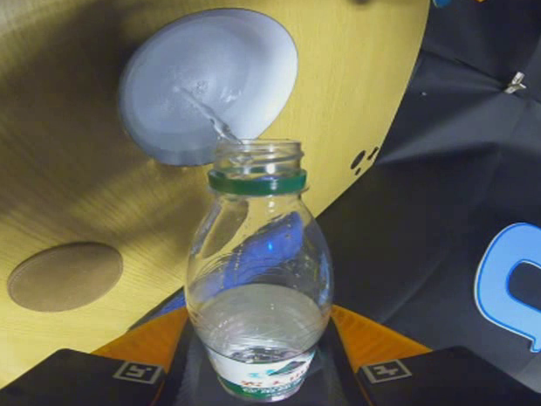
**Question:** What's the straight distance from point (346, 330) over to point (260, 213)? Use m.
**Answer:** 0.072 metres

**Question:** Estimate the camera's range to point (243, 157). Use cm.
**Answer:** 8.4 centimetres

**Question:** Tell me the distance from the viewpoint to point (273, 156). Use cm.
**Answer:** 8.5 centimetres

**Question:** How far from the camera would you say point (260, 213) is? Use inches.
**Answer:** 3.5 inches

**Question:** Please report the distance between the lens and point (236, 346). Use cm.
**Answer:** 8.9 centimetres

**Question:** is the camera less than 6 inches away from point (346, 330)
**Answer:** Yes

